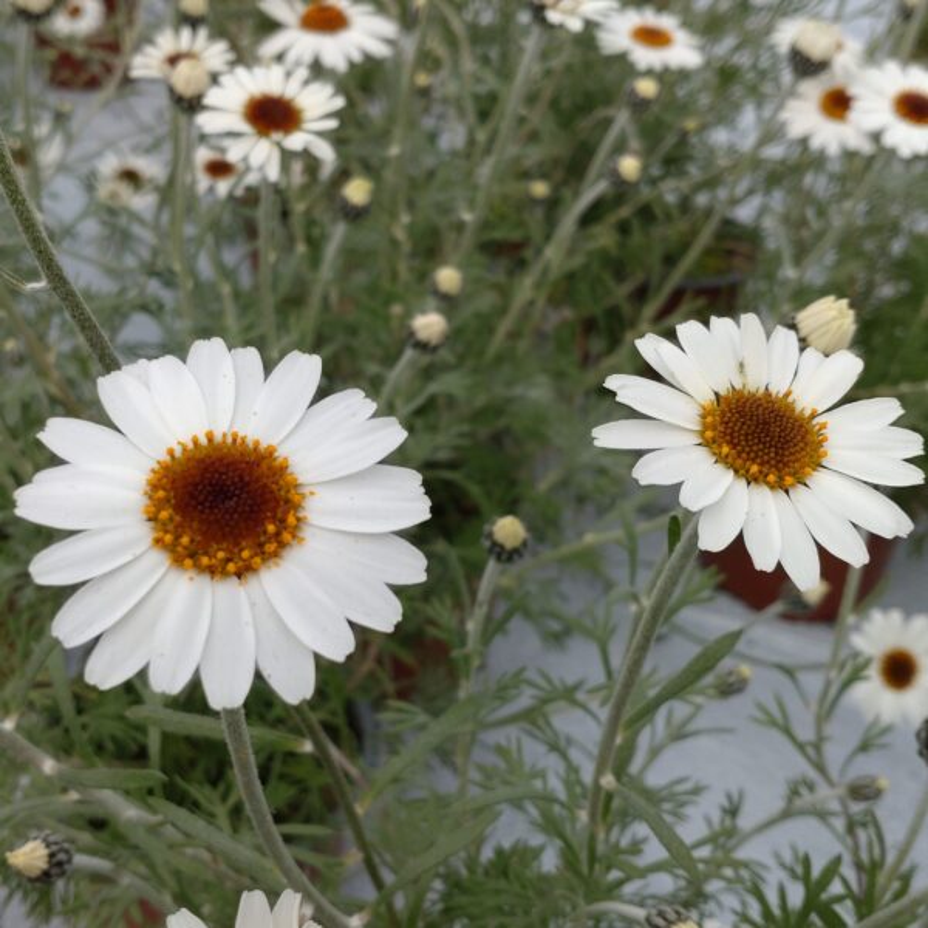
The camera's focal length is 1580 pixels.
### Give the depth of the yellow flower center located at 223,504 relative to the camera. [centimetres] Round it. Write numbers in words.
twenty centimetres

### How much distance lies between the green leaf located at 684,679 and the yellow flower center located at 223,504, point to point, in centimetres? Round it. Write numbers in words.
eight centimetres

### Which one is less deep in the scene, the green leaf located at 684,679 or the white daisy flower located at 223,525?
the white daisy flower

